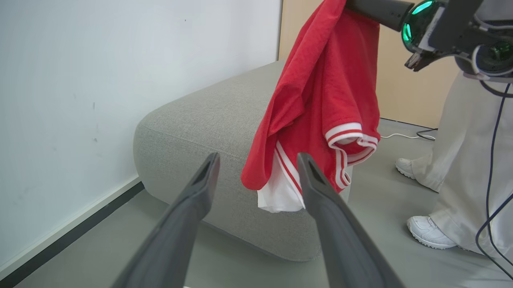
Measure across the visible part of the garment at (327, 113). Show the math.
Real span ≈ 26.2 cm
Opposite edges: (286, 210), (367, 19)
Span in pixels = √((367 - 286)² + (210 - 19)²) = 207 px
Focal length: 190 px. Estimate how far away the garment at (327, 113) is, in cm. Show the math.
Depth = focal length · real span / span in pixels = 190 · 26.2 / 207 = 24.0 cm
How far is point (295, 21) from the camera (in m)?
1.351
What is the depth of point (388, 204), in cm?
72.7
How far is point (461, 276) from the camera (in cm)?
50.2
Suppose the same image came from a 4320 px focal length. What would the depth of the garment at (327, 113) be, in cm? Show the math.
Depth = focal length · real span / span in pixels = 4320 · 26.2 / 207 = 546.8 cm
